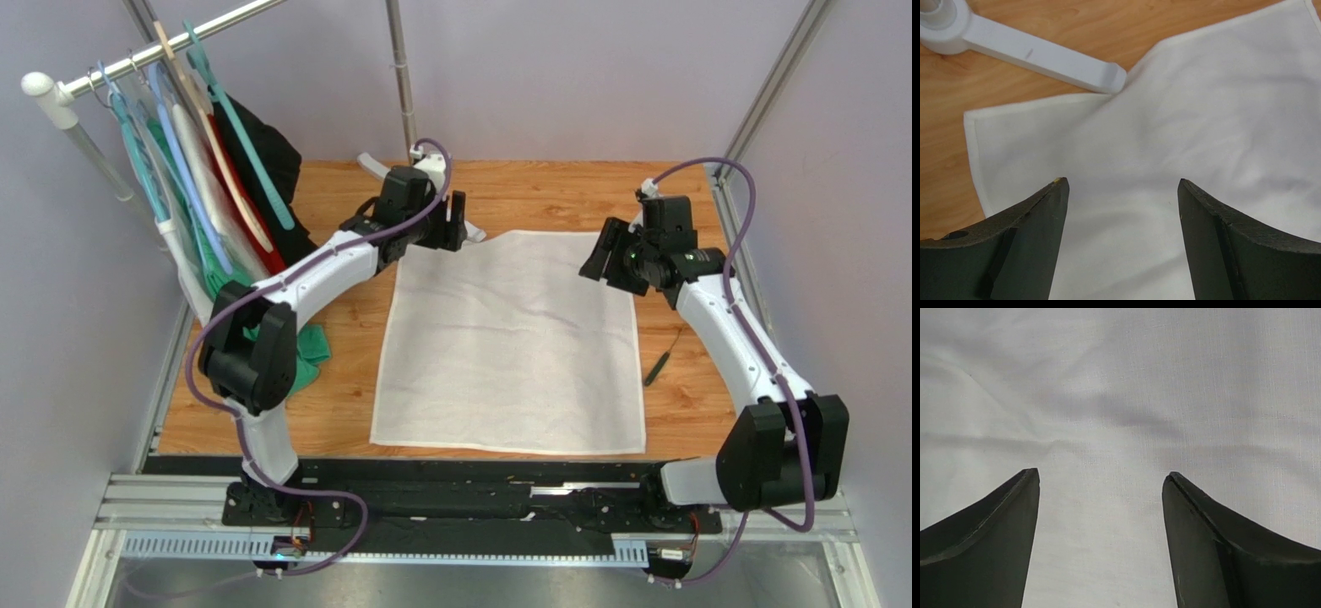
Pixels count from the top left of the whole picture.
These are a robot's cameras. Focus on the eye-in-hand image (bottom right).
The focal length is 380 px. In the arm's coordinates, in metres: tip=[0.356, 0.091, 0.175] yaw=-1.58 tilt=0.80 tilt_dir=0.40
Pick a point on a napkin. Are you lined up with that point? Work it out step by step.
Napkin: at (1109, 356)
Where the gripper would land if lowered straight down: (1179, 423)
Gap right in the picture ≈ -0.057 m
Gap up in the picture ≈ 0.052 m
Picture right, in the arm's axes = (cos(yaw), sin(yaw)) = (cos(-1.58), sin(-1.58)) = (-0.009, -1.000)
Picture up, in the arm's axes = (-sin(yaw), cos(yaw)) = (1.000, -0.009)
Move = gap right × picture right + gap up × picture up = -0.057 × (-0.009, -1.000) + 0.052 × (1.000, -0.009) = (0.053, 0.057) m
New position = tip + move = (0.356, 0.091) + (0.053, 0.057) = (0.409, 0.148) m
Length of the move = √(0.053² + 0.057²) = 0.078 m
Lined up (within 0.02 m)? 0.078 ≥ 0.02, so no
